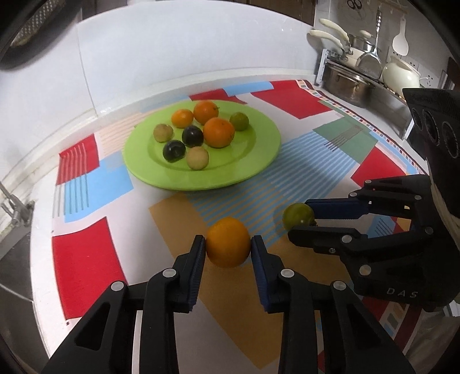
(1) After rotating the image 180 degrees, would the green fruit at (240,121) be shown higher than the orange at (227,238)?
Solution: no
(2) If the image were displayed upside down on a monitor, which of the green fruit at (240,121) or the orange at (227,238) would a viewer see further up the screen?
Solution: the orange
